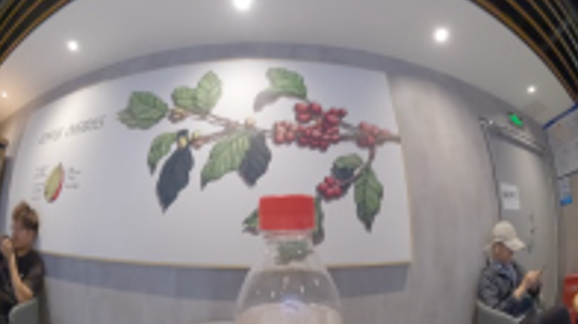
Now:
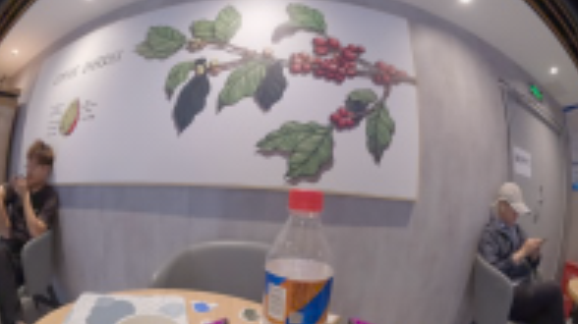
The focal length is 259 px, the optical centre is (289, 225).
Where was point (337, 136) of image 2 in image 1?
[325, 207]
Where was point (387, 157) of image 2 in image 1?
[378, 222]
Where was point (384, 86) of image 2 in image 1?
[369, 149]
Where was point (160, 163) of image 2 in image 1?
[145, 241]
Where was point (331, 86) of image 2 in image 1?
[316, 155]
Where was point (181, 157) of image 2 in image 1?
[166, 235]
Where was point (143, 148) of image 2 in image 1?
[127, 224]
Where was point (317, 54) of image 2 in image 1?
[299, 121]
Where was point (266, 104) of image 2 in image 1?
[252, 178]
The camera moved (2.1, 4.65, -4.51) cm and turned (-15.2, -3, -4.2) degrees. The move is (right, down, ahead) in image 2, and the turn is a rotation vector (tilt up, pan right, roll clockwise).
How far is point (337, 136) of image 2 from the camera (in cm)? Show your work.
Match in image 1: (325, 207)
Lens distortion: small
Without the rotation = (325, 207) rotated by (15.2, 3, 4.2) degrees = (345, 138)
Disparity in x = 345 − 337 = 8 px, too small to triangulate
Depth ≈ 123.8 cm
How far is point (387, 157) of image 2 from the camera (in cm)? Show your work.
Match in image 1: (378, 222)
Lens distortion: too large to triangulate
Depth ≈ 126.5 cm
